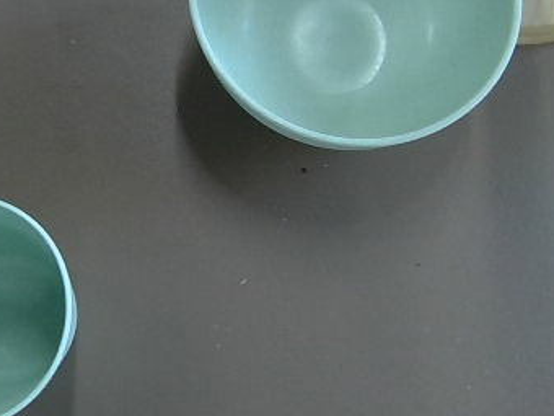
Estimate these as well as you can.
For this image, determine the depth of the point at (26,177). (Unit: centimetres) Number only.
33.0
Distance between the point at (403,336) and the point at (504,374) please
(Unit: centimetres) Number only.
4.5
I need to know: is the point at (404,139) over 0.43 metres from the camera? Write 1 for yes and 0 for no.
0
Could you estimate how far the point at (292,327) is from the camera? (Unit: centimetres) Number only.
33.3
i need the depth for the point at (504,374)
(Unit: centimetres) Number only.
34.1
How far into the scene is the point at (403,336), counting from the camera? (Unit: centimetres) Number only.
33.9
